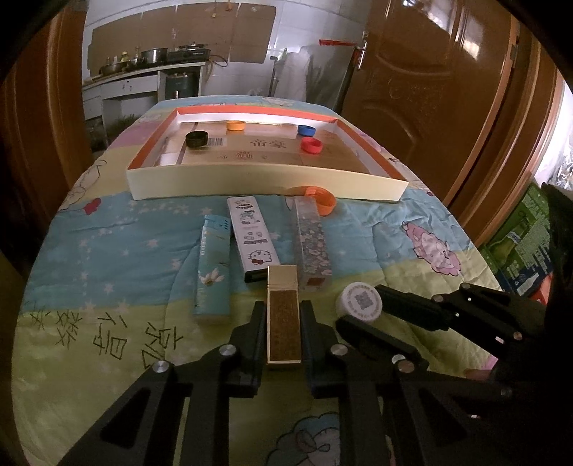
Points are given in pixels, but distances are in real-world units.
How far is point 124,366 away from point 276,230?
14.6cm

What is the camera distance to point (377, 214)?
0.709 feet

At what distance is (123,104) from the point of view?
1187 millimetres

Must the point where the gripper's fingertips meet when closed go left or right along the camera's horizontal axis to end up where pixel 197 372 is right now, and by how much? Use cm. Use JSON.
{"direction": "left", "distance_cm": 3.1}

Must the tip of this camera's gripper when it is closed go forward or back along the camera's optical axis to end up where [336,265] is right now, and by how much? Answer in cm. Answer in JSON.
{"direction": "forward", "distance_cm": 3.1}

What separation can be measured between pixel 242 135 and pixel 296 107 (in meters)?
0.327

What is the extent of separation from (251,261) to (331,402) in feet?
0.325

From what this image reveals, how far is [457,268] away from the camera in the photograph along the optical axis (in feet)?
0.632

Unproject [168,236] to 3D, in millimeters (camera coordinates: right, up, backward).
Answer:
(-88, 10, -150)

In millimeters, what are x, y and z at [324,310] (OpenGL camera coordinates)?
(26, -38, -136)

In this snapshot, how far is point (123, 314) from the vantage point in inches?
4.11

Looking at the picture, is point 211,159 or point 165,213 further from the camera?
point 211,159

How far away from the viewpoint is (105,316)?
99 millimetres

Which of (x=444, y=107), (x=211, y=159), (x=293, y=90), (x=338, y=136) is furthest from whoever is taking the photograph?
(x=293, y=90)

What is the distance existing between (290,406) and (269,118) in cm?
40.2

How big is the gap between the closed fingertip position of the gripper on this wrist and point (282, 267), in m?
0.025

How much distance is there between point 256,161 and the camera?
9.51 inches

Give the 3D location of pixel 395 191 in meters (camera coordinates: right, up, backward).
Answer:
(0.132, 0.070, -0.231)

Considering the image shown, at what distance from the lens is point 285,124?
13.93 inches

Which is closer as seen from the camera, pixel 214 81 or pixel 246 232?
pixel 246 232

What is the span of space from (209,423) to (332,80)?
1711 mm

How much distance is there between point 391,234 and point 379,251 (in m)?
0.034

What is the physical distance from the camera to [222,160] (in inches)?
9.10

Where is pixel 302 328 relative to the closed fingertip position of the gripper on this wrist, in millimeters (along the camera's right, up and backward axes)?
(9, -2, 32)

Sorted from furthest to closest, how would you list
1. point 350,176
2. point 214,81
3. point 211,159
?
point 214,81 > point 211,159 > point 350,176

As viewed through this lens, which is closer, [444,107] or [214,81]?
[444,107]

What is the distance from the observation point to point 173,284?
0.127 m
